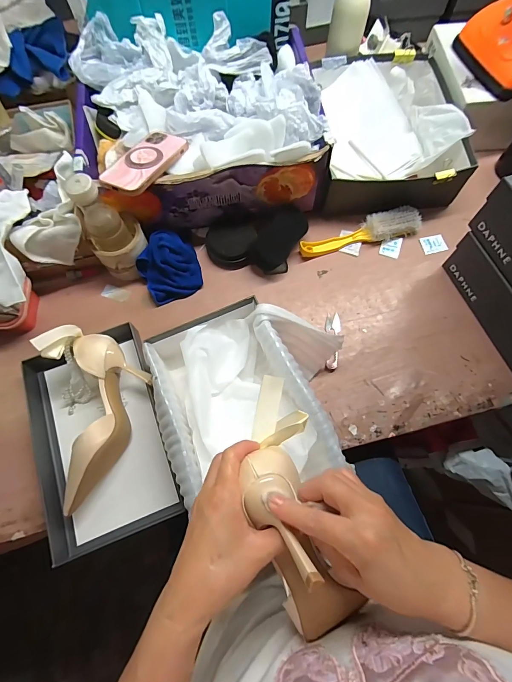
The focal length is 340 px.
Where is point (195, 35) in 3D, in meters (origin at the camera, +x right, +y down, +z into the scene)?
(-0.105, -0.532, 0.595)

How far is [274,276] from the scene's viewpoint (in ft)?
2.062

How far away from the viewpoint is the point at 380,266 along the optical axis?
2.065 feet

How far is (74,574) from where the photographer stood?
103.5 centimetres

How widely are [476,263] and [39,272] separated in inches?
28.87

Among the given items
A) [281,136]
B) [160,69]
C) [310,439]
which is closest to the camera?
[310,439]

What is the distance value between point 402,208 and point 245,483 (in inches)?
22.33

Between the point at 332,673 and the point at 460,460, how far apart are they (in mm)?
483

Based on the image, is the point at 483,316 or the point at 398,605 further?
the point at 483,316

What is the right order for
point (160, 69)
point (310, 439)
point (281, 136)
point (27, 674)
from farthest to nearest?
1. point (27, 674)
2. point (160, 69)
3. point (281, 136)
4. point (310, 439)

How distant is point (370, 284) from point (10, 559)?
1237 millimetres

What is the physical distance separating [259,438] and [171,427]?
141mm

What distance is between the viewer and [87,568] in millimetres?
1045

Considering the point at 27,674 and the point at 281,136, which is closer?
the point at 281,136

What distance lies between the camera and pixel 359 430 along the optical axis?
0.533m

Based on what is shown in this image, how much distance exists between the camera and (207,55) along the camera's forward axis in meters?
0.532

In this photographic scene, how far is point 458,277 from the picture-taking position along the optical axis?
0.593 metres

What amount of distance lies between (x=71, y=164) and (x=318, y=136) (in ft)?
1.274

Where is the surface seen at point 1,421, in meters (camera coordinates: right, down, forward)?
(-0.416, 0.131, 0.559)

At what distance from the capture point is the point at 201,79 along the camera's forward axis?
54.0 centimetres

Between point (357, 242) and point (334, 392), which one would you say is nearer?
point (334, 392)

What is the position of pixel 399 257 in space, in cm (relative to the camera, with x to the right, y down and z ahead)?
(26.7, -15.6, 63.8)

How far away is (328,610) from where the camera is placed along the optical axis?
30.4 centimetres
